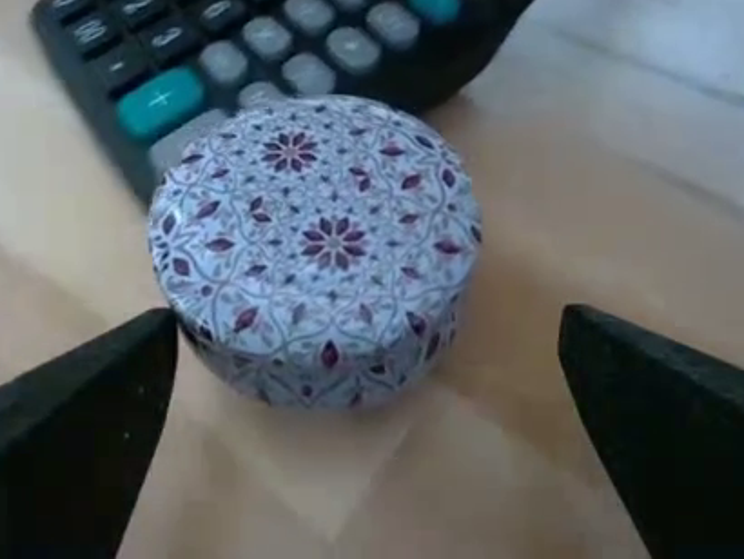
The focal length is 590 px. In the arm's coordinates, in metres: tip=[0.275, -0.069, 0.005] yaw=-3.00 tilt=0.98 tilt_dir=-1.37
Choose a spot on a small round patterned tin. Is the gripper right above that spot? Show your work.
Small round patterned tin: pixel (318, 242)
Where the gripper would land: (380, 331)
Offset right in the image ≈ -0.010 m
Offset up in the image ≈ 0.007 m
Image right, in the arm's axes = (cos(yaw), sin(yaw)) = (cos(-3.00), sin(-3.00)) = (-0.990, -0.141)
Image up, in the arm's axes = (-sin(yaw), cos(yaw)) = (0.141, -0.990)
Move = offset right * image right + offset up * image up = -0.010 * (-0.990, -0.141) + 0.007 * (0.141, -0.990) = (0.011, -0.006) m
Goal = tip + move = (0.275, -0.069) + (0.011, -0.006) = (0.286, -0.075) m
Length of the move = sqrt(0.011^2 + (-0.006)^2) = 0.013 m
Lined up (within 0.02 m)? 0.013 < 0.02, so yes
